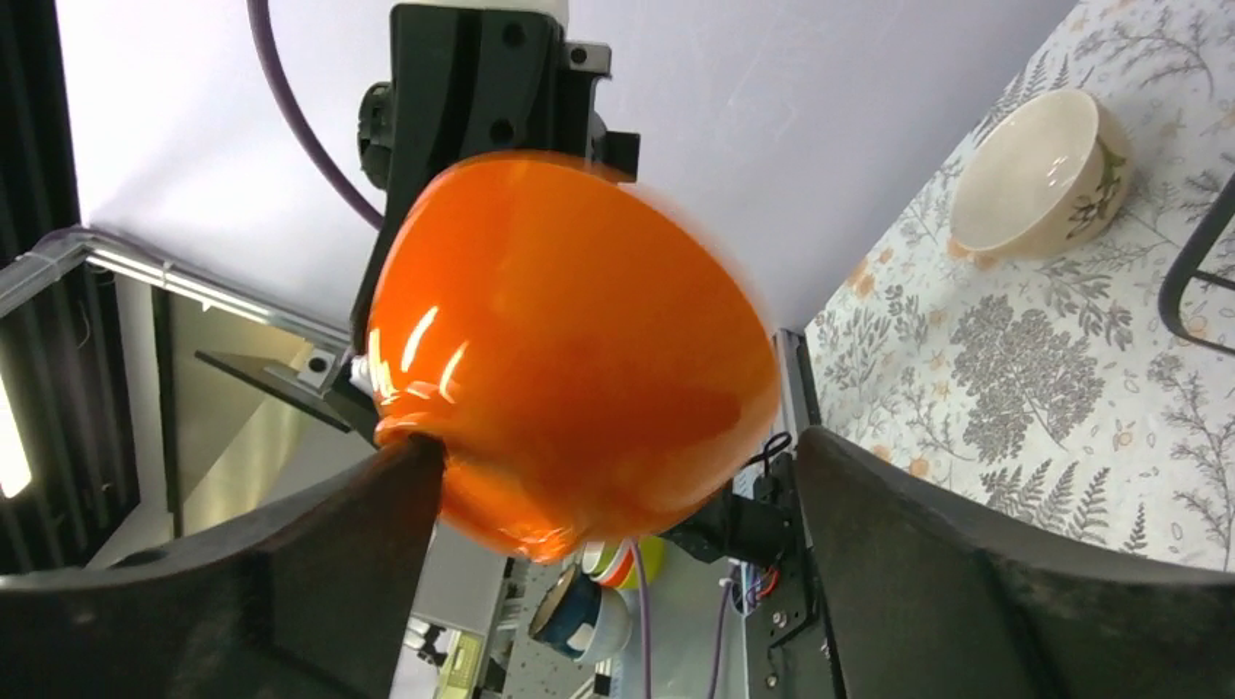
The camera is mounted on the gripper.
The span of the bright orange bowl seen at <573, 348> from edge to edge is 9.6cm.
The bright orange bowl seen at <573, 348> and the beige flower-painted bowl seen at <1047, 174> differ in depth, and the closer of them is the bright orange bowl.
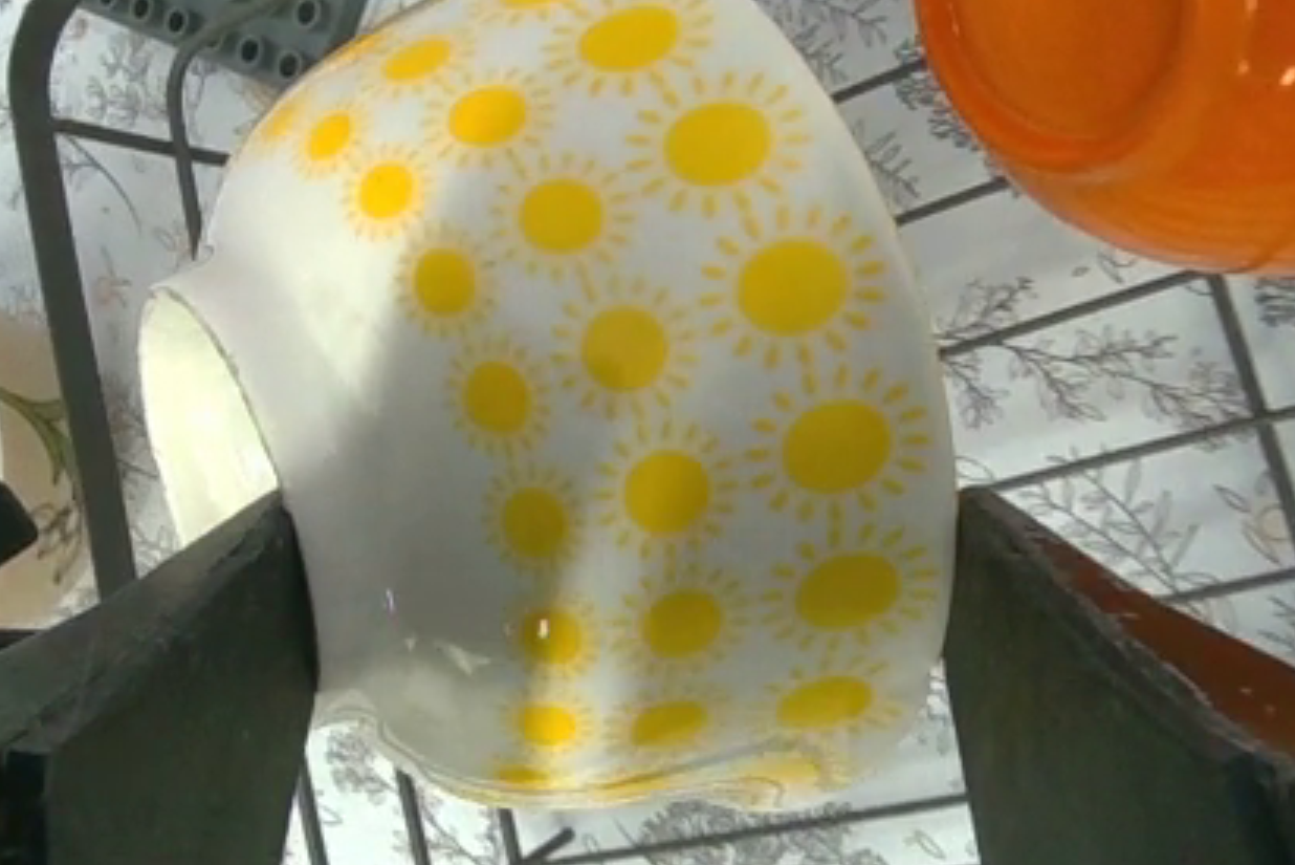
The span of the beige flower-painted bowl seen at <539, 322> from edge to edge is 6.8cm.
